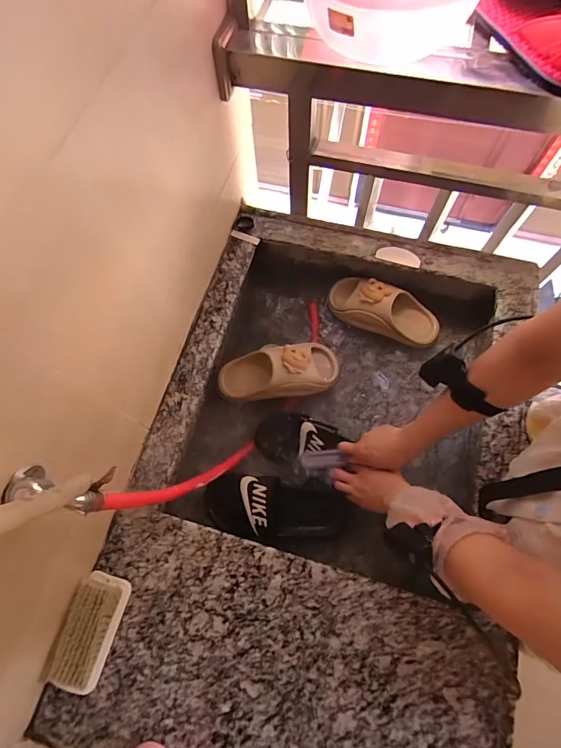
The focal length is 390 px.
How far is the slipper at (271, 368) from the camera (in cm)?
78.1
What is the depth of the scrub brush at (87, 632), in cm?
53.7
